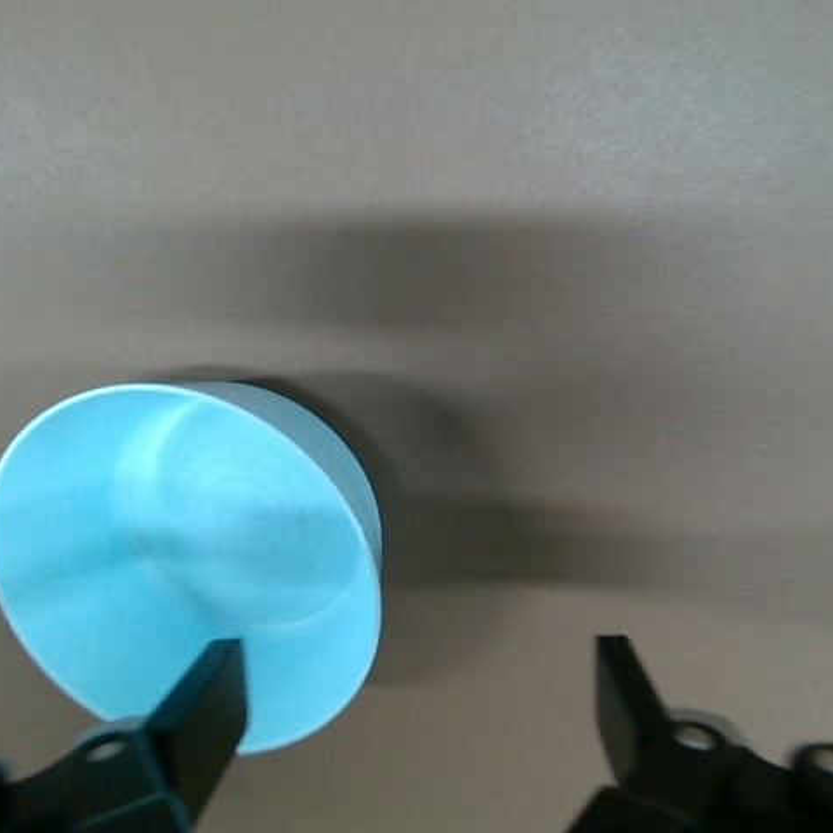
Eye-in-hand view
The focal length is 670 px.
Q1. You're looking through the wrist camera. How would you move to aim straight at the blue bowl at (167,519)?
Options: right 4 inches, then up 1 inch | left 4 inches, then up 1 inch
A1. left 4 inches, then up 1 inch

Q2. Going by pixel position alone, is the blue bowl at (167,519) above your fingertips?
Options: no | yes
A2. yes

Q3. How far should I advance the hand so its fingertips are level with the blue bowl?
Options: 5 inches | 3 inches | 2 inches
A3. 3 inches

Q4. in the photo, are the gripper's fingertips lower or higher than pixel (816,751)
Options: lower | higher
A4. higher

